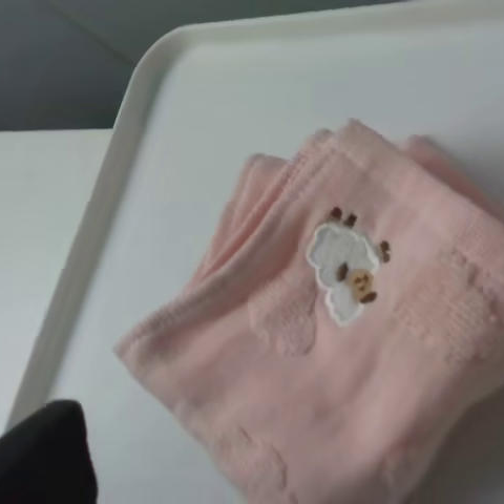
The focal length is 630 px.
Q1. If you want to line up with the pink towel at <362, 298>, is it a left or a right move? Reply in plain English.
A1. Looks like right.

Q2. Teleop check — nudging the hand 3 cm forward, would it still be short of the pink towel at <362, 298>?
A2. Yes.

